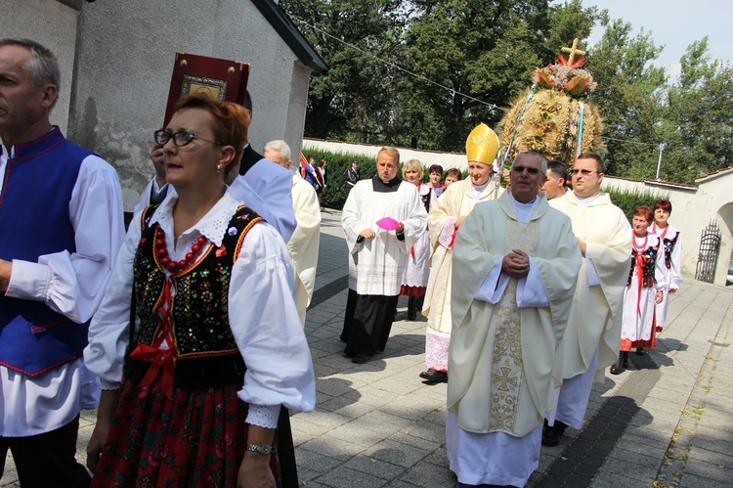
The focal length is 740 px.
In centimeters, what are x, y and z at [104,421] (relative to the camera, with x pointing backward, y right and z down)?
(-245, -87, 59)

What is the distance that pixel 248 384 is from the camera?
7.28ft

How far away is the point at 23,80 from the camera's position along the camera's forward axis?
2.67 m

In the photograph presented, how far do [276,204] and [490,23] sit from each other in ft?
150

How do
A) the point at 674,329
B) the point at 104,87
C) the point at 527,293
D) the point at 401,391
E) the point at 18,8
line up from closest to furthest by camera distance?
the point at 527,293 → the point at 18,8 → the point at 401,391 → the point at 104,87 → the point at 674,329

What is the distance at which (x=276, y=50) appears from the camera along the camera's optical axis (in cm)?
1009

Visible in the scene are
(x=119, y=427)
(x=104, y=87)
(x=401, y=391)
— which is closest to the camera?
(x=119, y=427)

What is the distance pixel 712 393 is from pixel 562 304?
4.34 meters

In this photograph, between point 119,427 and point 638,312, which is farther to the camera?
point 638,312

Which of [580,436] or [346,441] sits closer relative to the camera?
[346,441]

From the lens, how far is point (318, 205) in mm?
6375

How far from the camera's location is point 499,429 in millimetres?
4438

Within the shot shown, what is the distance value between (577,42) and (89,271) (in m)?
6.25

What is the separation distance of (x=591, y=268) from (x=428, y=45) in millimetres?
42148

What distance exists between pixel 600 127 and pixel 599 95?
173ft

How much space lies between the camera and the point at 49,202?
2744mm

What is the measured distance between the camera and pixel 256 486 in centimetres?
219

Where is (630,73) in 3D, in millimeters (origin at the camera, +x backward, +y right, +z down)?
(-65688, 23556, -15152)

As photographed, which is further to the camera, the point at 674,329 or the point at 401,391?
the point at 674,329

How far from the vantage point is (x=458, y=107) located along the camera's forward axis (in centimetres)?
4738

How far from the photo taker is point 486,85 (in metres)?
44.4

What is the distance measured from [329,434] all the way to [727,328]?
34.0 ft

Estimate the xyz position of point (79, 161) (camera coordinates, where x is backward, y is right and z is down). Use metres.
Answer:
(-2.82, -1.10, -0.31)
